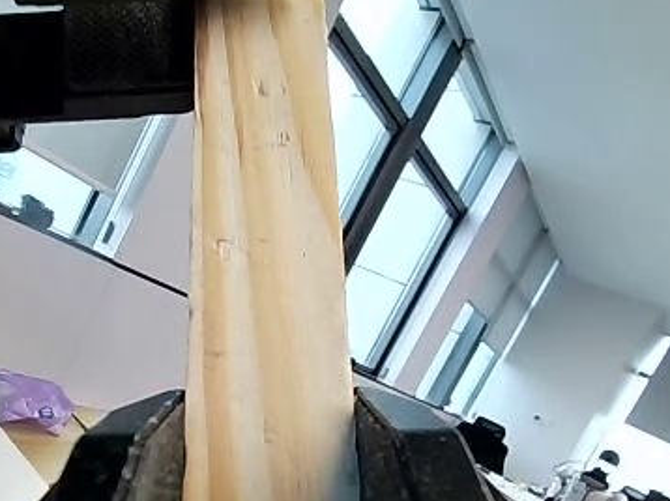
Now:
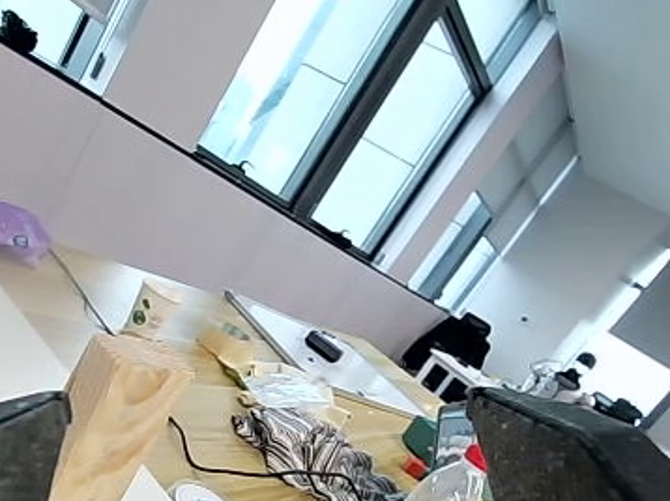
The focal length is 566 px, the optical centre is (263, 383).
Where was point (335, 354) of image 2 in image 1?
hidden
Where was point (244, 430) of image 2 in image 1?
out of view
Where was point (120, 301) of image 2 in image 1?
hidden
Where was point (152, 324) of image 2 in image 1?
hidden
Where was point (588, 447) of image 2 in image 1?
on the gripper
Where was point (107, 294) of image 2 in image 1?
hidden
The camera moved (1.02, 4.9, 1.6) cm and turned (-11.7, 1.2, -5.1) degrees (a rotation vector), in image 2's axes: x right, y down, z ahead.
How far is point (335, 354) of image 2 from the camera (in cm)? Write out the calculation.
Same point in image 1: hidden, so can't triangulate
Depth ≈ 162.8 cm
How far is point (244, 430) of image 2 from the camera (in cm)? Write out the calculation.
Same point in image 1: out of view, so can't triangulate
Depth ≈ 84.8 cm
